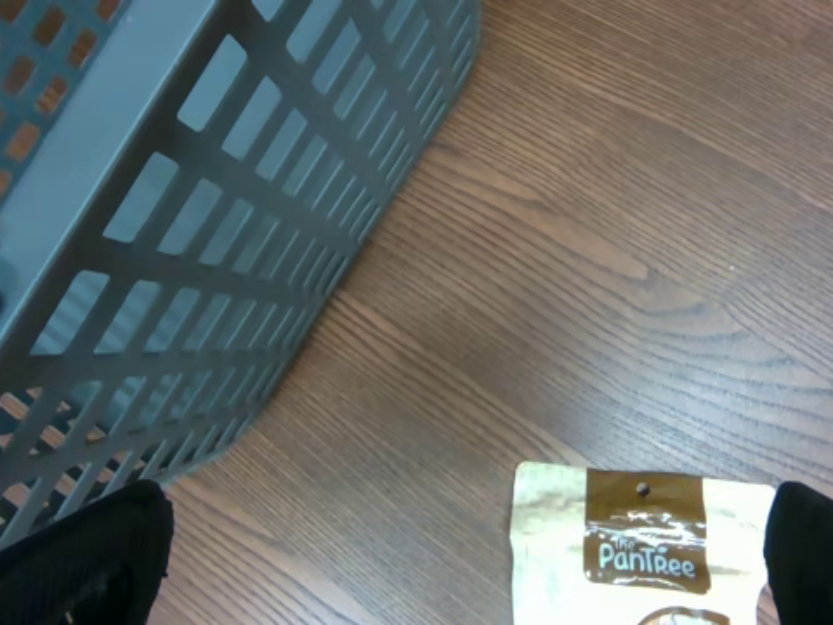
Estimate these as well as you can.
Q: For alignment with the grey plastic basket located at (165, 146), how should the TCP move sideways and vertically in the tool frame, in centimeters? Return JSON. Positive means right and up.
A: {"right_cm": -8, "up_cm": 5}
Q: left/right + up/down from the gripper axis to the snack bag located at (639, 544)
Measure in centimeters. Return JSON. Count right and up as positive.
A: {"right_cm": 11, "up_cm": -20}
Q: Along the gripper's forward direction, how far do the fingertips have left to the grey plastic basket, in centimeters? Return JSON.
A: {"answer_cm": 8}
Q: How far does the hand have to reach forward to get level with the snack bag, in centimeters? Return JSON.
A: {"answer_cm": 17}
